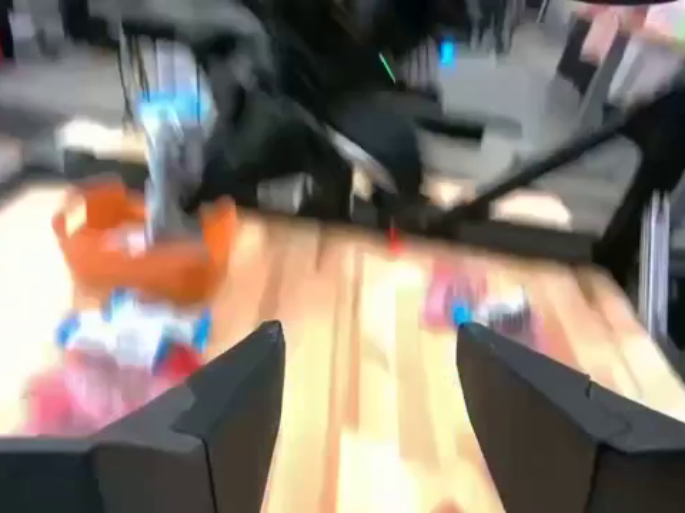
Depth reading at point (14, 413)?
about 12.2 in
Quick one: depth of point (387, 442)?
about 13.3 in
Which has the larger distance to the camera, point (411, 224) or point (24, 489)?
point (411, 224)
